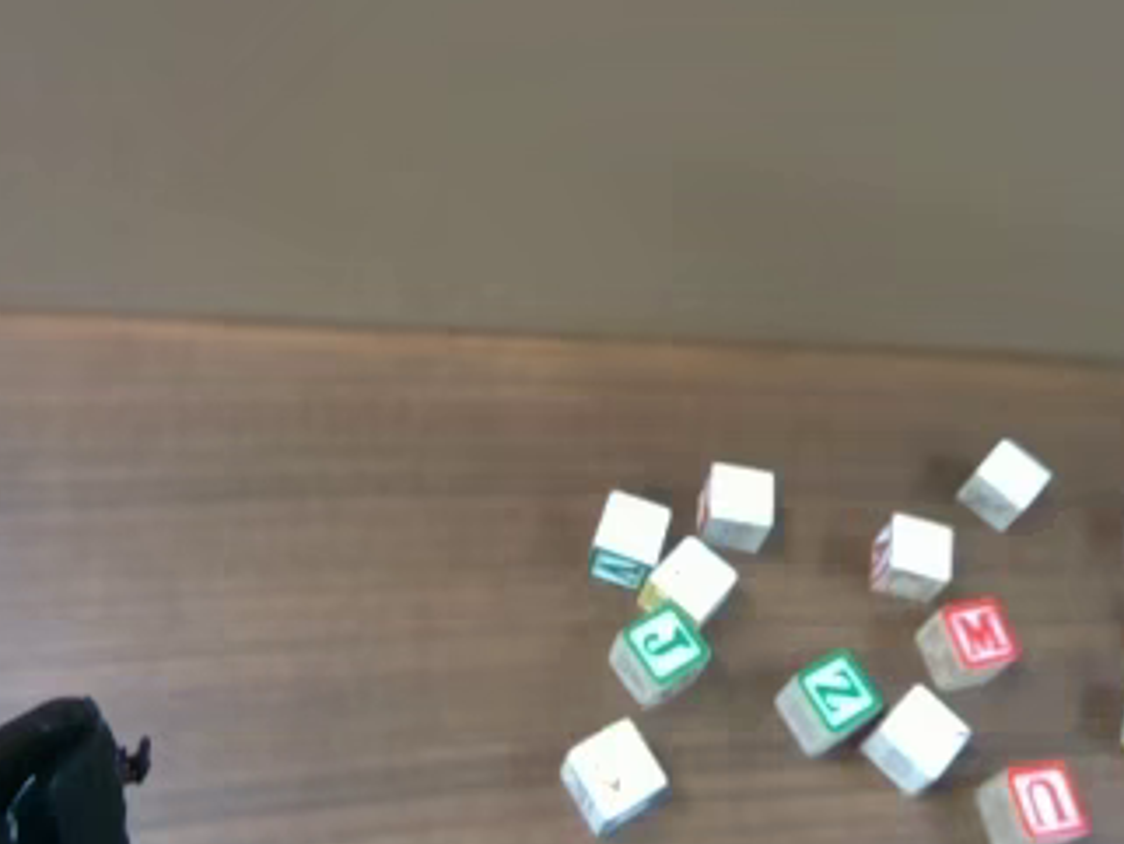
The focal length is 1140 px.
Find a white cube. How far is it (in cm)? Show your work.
Position in the image: (919, 740)
Opposite edges: (885, 773), (946, 711)
Size in pixels = √((946 − 885)² + (773 − 711)²) = 87 px
Physical size ≈ 3.8 cm
Depth = focal length × physical size / size in pixels = 1140 × 3.8 / 87 = 49.8 cm
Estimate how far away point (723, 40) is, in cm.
46.7
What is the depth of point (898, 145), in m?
0.524
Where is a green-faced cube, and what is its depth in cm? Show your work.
Position in the image: (831, 702)
Opposite edges: (790, 727), (866, 677)
Size in pixels = √((866 − 790)² + (727 − 677)²) = 91 px
Physical size ≈ 4.0 cm
Depth = focal length × physical size / size in pixels = 1140 × 4.0 / 91 = 50.1 cm
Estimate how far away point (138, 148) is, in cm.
48.1
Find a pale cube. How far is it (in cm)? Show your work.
Position in the image: (614, 775)
Opposite edges: (588, 737), (635, 815)
Size in pixels = √((635 − 588)² + (815 − 737)²) = 91 px
Physical size ≈ 3.5 cm
Depth = focal length × physical size / size in pixels = 1140 × 3.5 / 91 = 43.8 cm
